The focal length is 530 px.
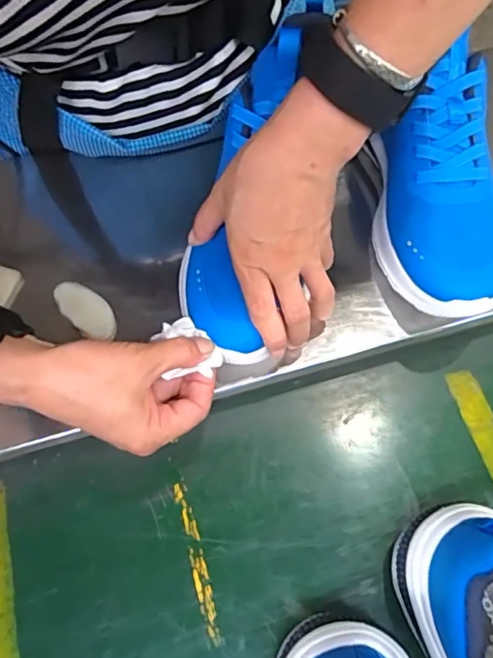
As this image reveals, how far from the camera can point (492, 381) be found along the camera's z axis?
1.296ft

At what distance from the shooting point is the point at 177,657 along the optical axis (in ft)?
1.066

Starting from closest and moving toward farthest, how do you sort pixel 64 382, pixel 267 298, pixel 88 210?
pixel 64 382 → pixel 267 298 → pixel 88 210

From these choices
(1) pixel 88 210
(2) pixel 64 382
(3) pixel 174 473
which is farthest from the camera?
(1) pixel 88 210

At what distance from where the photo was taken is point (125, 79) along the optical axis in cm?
35.8

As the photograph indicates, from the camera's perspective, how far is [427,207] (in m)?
0.358

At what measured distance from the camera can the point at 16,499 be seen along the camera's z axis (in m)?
0.369

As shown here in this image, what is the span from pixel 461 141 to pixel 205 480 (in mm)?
292

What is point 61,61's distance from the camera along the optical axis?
0.955ft

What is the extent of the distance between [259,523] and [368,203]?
11.28 inches

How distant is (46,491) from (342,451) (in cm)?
21.1

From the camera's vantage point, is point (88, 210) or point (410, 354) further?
point (88, 210)

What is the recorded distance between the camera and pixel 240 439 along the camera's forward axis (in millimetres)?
379

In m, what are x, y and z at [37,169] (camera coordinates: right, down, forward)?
(-0.192, -0.146, 0.482)

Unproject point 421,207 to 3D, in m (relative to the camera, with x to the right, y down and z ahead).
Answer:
(0.119, -0.083, 0.358)

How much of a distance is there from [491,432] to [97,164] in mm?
394

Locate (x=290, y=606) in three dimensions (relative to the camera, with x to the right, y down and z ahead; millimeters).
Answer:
(28, 176, 334)

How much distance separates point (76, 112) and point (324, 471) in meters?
0.305

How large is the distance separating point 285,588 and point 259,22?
382 millimetres

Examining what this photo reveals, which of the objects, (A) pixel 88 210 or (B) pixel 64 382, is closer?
(B) pixel 64 382

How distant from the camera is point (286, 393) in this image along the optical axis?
39.3 cm

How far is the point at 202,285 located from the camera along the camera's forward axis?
0.359 m

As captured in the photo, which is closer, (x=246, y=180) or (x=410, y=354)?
(x=246, y=180)
